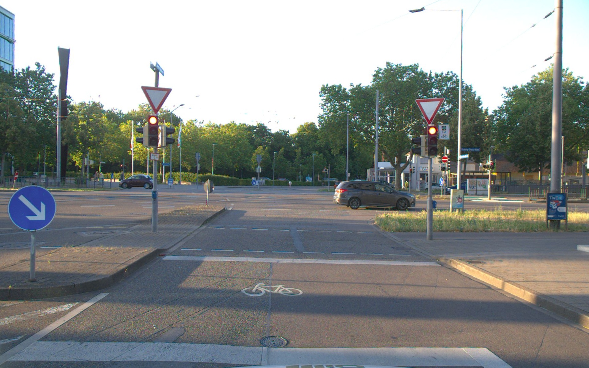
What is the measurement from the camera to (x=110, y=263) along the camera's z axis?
8.37 m

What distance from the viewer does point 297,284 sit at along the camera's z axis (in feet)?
25.6

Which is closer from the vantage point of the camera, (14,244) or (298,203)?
(14,244)

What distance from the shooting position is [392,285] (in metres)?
7.74

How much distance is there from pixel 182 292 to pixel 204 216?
1171 cm

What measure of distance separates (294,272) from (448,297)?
9.34 feet

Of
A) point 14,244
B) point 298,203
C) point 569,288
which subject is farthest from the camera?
point 298,203

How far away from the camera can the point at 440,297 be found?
6.98m

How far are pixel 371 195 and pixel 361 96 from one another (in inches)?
1663

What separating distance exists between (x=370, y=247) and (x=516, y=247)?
348 centimetres

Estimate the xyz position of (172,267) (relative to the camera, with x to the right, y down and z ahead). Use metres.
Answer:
(-2.28, 1.48, 8.87)

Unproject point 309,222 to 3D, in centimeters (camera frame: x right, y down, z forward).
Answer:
(39, 149, 1894)

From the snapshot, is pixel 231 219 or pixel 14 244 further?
pixel 231 219

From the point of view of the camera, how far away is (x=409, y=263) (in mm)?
9977

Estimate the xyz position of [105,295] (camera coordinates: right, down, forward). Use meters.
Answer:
(-2.58, 1.45, 6.62)

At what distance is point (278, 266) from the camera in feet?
30.6

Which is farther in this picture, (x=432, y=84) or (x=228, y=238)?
(x=432, y=84)

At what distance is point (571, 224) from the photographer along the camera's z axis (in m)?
17.6

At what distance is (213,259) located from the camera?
987cm

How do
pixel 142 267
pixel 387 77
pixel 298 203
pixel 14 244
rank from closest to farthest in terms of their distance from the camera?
pixel 142 267 < pixel 14 244 < pixel 298 203 < pixel 387 77

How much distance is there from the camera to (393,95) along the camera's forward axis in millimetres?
67654

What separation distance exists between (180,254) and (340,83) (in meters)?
60.6

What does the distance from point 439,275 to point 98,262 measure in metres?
5.87
